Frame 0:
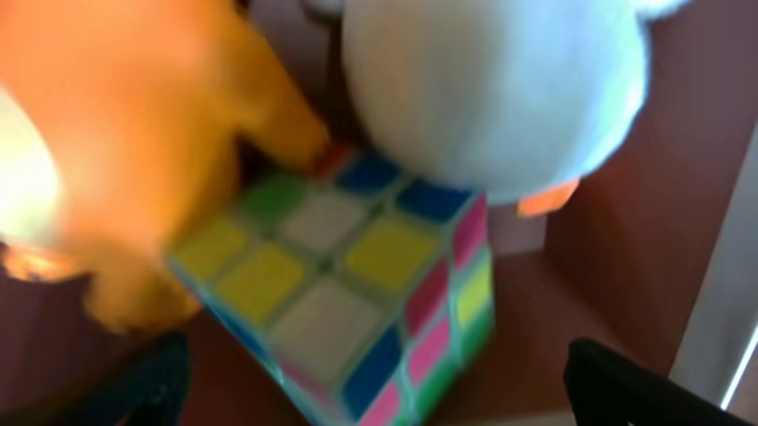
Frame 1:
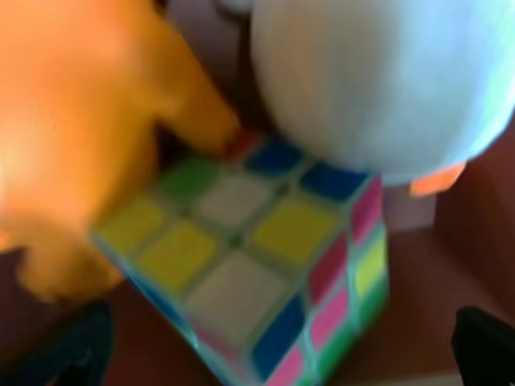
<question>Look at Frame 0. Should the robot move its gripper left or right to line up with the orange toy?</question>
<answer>left</answer>
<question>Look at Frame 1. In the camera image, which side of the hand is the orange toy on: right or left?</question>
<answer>left</answer>
